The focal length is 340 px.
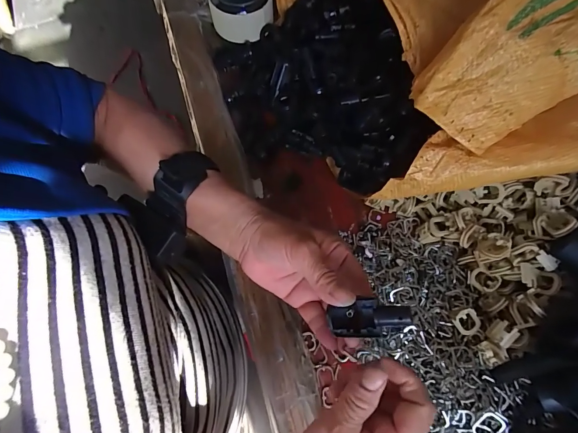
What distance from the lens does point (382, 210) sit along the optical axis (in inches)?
15.21

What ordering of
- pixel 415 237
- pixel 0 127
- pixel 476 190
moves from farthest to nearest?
pixel 415 237, pixel 476 190, pixel 0 127

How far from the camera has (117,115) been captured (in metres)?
0.288

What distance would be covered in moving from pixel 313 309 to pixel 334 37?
332mm

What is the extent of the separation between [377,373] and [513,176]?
210 millimetres

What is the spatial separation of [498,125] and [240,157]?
0.263 m

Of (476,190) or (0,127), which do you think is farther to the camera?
(476,190)

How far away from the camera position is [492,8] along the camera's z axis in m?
0.242

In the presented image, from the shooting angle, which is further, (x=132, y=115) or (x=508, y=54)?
(x=132, y=115)

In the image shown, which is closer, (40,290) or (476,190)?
(40,290)

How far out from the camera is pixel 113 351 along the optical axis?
0.187 metres

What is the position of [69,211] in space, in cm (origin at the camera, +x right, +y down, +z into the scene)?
(-12.6, -0.3, 19.4)

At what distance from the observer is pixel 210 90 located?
1.402 ft

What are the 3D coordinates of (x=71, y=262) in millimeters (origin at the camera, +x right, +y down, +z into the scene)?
(-121, 25, 188)

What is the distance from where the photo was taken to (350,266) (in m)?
0.256

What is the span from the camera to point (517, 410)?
0.973ft

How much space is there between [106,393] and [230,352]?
191 millimetres

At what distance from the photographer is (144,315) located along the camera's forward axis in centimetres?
21.4

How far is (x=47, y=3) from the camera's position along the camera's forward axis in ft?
5.315

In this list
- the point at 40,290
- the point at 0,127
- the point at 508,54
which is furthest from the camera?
the point at 508,54

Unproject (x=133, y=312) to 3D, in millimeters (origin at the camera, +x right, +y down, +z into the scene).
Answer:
(-96, 59, 208)

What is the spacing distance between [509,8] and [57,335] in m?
0.353

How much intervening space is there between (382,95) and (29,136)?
0.999 ft
